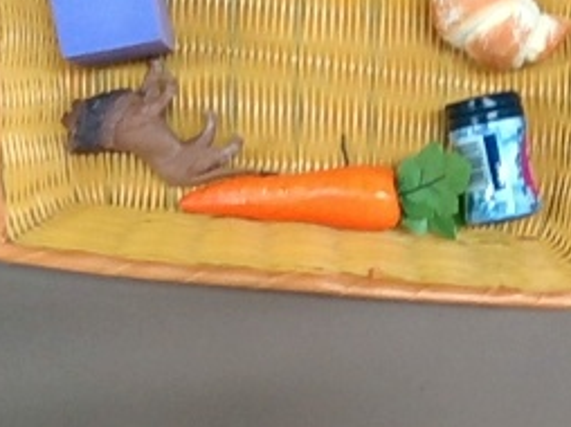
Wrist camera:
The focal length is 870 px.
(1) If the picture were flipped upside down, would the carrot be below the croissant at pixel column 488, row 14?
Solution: no
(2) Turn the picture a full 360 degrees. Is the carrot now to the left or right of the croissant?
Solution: left
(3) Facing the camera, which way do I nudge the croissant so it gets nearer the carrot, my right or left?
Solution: right
